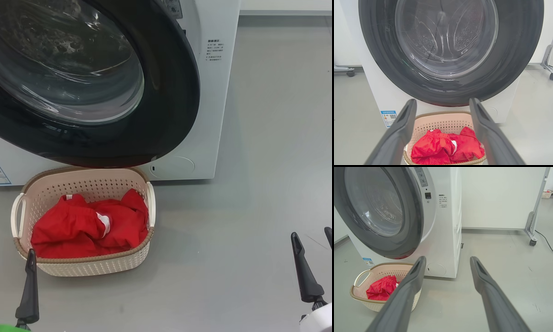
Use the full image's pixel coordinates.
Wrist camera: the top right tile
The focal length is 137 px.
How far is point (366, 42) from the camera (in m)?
0.42
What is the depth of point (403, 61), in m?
0.45
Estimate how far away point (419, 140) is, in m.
0.50
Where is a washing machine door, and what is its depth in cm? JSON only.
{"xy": [513, 36], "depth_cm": 33.9}
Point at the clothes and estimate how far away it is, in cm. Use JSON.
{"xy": [446, 151], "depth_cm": 46.3}
